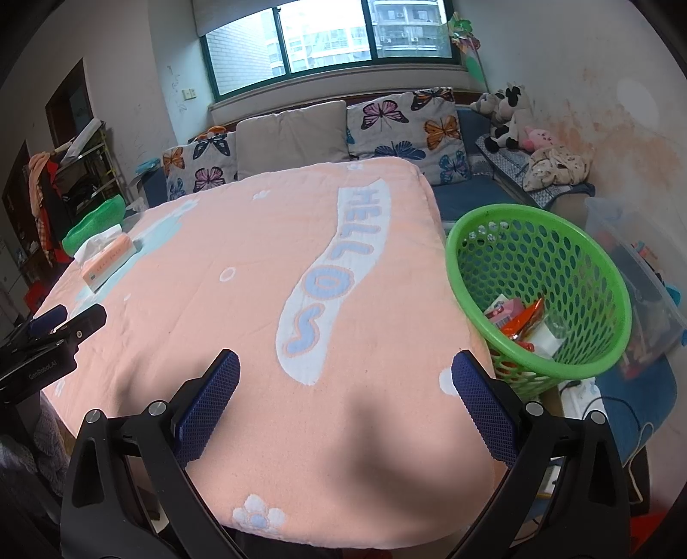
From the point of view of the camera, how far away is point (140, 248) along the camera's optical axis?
1.584 ft

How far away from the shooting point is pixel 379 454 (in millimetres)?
152

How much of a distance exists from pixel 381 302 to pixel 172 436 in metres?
0.221

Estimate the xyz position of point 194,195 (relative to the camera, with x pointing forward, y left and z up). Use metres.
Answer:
(0.666, 0.445, 0.244)

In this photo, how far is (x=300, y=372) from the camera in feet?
0.701

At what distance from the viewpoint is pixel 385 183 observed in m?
0.474

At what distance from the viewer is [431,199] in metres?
0.423

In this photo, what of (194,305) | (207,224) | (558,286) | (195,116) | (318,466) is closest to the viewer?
(318,466)

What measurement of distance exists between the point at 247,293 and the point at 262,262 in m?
0.061

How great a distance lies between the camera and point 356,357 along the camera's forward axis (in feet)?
0.712

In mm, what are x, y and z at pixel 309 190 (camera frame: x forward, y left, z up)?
(504, 71, 173)

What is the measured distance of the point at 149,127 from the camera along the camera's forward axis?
1.225 m

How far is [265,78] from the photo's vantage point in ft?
5.404

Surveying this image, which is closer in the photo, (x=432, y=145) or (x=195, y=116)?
(x=432, y=145)

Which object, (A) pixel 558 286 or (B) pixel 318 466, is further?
(A) pixel 558 286

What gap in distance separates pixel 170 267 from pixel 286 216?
224 mm

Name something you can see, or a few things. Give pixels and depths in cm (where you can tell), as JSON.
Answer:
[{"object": "green plastic basket", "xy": [557, 241], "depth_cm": 30.7}, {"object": "clear storage bin", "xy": [635, 258]}]

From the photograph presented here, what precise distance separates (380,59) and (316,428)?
223.3 centimetres
